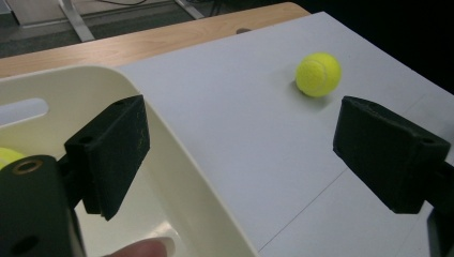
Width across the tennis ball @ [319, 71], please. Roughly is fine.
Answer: 6 cm
